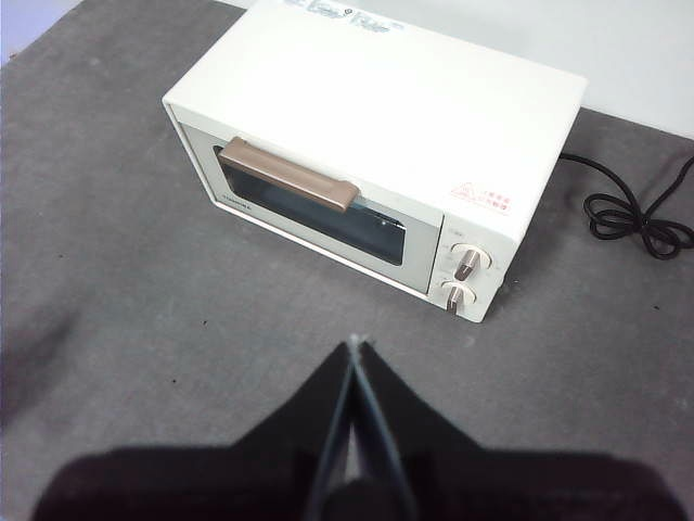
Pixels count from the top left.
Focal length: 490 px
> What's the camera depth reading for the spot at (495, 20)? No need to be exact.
about 68 cm
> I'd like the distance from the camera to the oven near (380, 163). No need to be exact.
about 42 cm
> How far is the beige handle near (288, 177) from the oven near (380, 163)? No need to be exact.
about 8 cm
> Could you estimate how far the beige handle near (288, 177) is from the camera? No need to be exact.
about 44 cm
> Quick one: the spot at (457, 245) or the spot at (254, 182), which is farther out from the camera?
the spot at (254, 182)
